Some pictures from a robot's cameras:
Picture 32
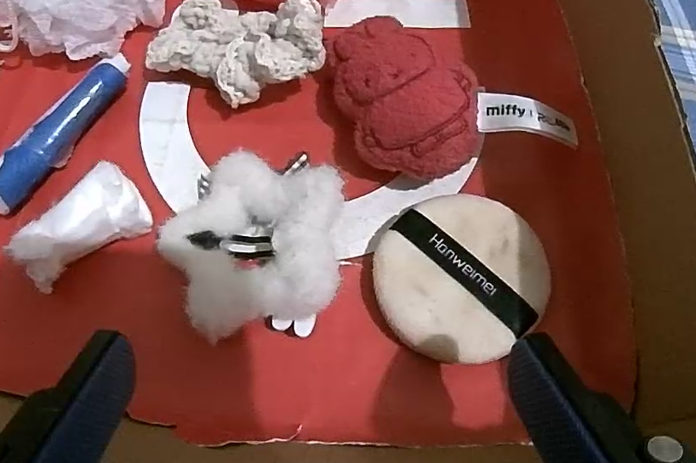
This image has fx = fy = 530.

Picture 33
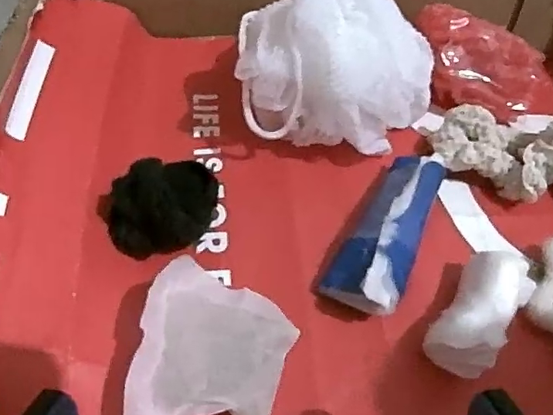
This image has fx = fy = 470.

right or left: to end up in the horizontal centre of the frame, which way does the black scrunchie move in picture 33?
right
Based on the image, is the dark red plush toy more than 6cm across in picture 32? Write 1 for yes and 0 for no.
0
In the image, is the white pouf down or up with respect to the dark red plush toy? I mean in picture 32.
down
